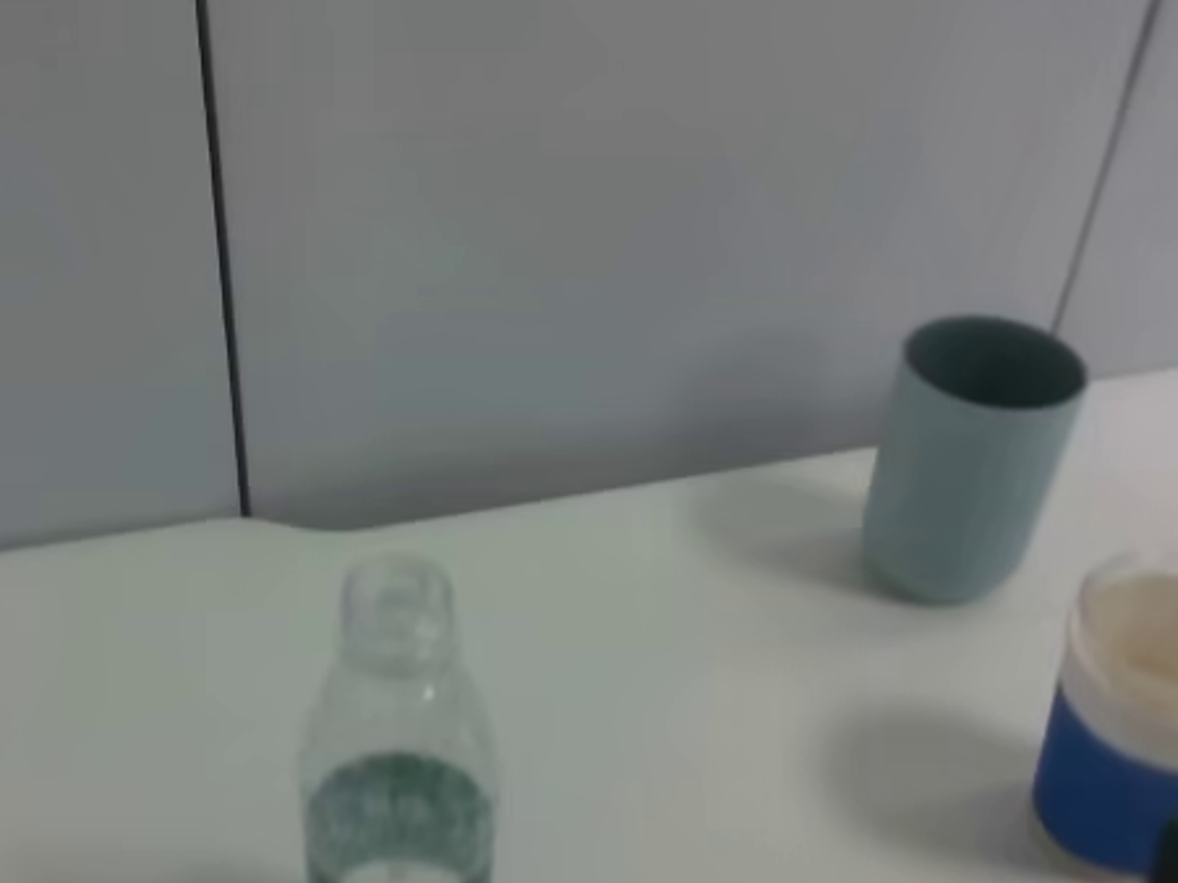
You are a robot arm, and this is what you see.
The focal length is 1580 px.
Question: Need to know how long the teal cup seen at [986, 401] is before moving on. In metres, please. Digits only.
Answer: 0.127

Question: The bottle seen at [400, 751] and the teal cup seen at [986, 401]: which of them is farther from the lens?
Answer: teal cup

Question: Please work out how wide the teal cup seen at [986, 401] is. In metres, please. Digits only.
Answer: 0.070

